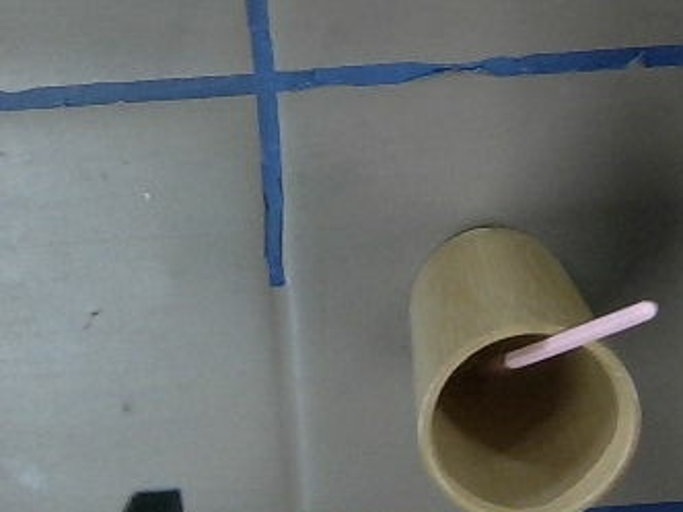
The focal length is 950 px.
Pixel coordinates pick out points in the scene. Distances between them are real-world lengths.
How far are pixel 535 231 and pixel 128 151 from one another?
0.660 feet

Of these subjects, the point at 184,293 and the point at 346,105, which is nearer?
the point at 346,105

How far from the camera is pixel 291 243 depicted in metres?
0.471

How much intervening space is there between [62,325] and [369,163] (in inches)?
6.84

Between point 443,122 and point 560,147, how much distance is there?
58mm

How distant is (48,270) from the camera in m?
0.482

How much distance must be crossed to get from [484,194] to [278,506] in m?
0.197

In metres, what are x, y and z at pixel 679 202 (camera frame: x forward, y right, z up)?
(0.456, 0.166, 0.026)

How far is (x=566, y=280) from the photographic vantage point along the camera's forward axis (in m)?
0.416

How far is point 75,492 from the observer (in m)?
0.517

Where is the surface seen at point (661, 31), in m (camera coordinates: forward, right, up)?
(0.432, 0.151, 0.105)

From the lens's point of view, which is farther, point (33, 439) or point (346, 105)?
point (33, 439)

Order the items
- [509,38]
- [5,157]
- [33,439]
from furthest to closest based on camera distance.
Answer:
1. [33,439]
2. [5,157]
3. [509,38]

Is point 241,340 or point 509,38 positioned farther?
point 241,340

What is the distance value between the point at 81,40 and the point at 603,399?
11.19 inches

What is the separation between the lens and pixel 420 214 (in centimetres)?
46.4

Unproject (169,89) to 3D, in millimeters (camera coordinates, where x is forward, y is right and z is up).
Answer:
(452, -81, 79)

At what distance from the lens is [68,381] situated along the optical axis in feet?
1.637

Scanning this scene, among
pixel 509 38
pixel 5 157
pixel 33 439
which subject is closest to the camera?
pixel 509 38

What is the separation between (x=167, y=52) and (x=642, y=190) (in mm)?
238

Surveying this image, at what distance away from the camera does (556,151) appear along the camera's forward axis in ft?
1.480

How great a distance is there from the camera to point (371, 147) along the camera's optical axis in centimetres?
45.5

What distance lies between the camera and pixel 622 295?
0.471m
